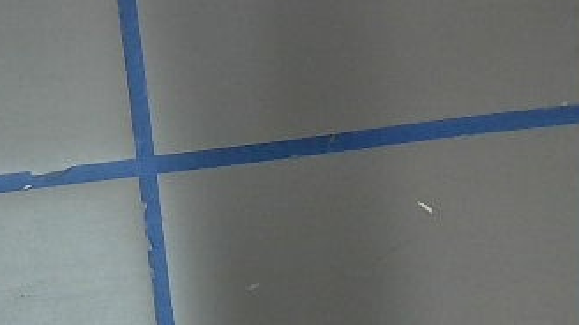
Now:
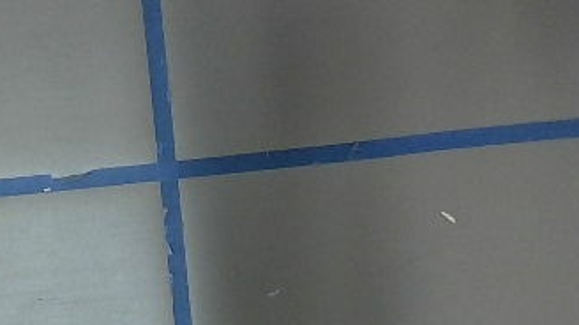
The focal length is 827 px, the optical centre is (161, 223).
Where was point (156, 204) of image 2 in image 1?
[135, 199]
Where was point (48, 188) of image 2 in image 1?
[28, 185]
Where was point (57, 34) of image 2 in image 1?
[33, 32]
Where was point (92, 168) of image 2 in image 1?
[71, 165]
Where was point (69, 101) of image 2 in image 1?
[47, 98]
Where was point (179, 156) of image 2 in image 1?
[157, 151]
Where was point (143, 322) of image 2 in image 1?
[125, 317]
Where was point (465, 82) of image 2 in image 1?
[440, 72]
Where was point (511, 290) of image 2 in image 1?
[490, 279]
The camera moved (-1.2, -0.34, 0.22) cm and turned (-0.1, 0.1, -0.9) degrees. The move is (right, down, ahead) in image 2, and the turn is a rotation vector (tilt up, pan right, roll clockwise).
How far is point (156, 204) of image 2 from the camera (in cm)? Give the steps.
Same point in image 1: (135, 199)
Lens distortion: small
Corrected for the turn = (135, 199) rotated by (0.1, -0.1, 0.9) degrees = (134, 197)
Parallax in x = 134 − 156 = -22 px
Pixels from centre = 134 − 161 = -27 px
Depth = (focal length × move right − pixels from centre × move ahead) ÷ parallax = (827 × (-1.2) − (-27) × 0.22) ÷ (-22) = (-992.4 − (-5.94)) ÷ (-22) = -986.46 ÷ (-22) = 44.8 cm
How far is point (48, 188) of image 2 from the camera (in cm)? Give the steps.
Same point in image 1: (28, 185)
Lens distortion: small
Corrected for the turn = (28, 185) rotated by (0.1, -0.1, 0.9) degrees = (27, 181)
Parallax in x = 27 − 48 = -21 px
Pixels from centre = 27 − 161 = -134 px
Depth = (focal length × move right − pixels from centre × move ahead) ÷ parallax = (827 × (-1.2) − (-134) × 0.22) ÷ (-21) = (-992.4 − (-29.48)) ÷ (-21) = -962.92 ÷ (-21) = 45.9 cm
